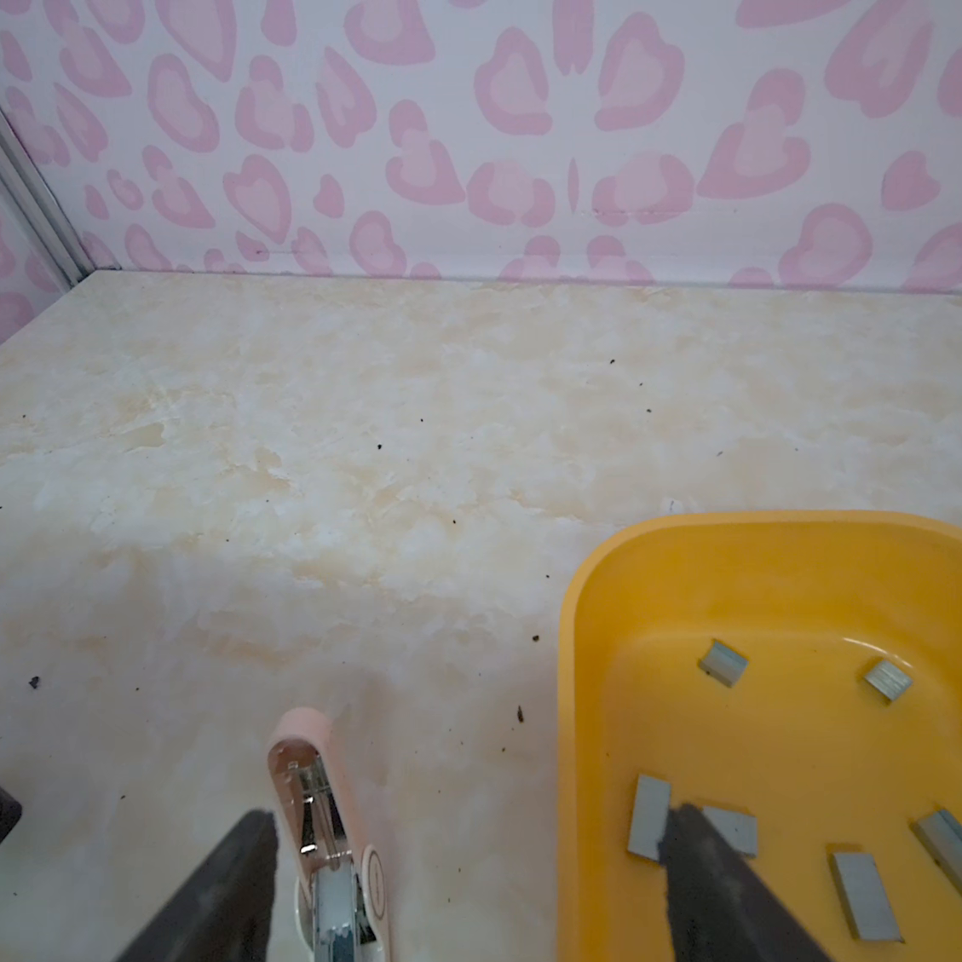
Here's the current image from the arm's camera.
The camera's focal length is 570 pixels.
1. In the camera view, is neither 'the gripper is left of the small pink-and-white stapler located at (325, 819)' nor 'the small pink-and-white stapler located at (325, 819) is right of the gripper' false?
no
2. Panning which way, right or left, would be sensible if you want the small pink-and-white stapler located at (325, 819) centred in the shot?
left
